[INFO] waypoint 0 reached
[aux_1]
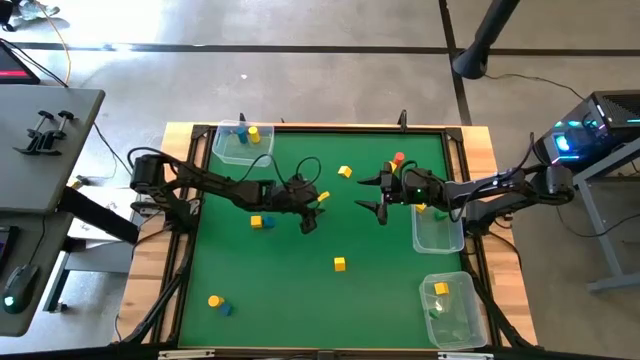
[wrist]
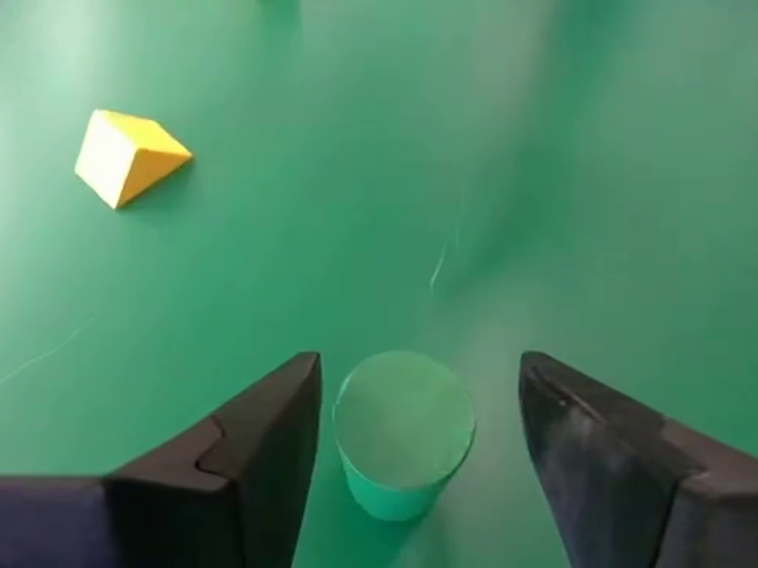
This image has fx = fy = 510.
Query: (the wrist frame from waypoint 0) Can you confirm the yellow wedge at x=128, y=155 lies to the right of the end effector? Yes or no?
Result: no
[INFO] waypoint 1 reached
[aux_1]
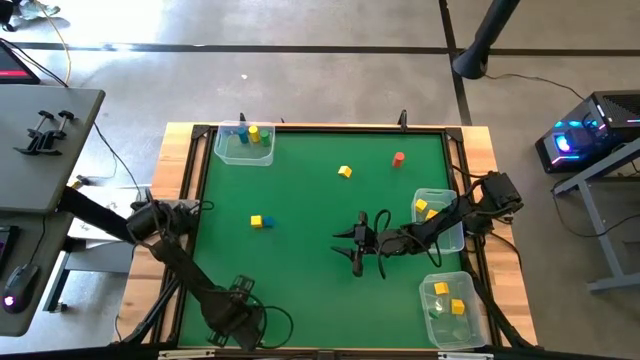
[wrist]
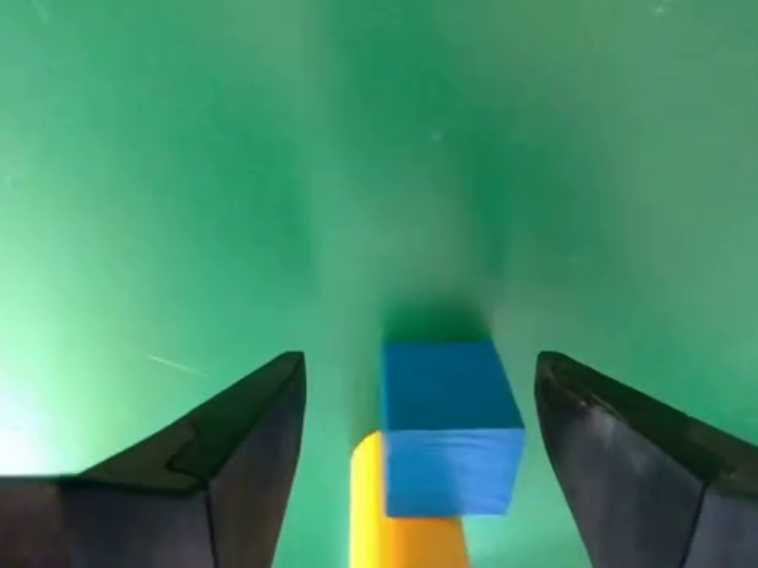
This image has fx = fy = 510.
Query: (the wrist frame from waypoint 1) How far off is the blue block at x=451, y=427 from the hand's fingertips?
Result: 1.1 cm
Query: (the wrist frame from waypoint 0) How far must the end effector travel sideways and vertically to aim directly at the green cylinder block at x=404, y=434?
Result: left 0.5 cm, down 0.9 cm
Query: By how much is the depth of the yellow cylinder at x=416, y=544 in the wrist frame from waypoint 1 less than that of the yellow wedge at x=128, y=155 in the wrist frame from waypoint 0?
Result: 8.3 cm
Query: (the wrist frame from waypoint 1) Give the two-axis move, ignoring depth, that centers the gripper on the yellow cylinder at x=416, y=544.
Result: left 0.2 cm, down 3.9 cm
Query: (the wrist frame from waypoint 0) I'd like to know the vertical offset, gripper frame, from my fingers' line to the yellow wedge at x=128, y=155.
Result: up 3.6 cm
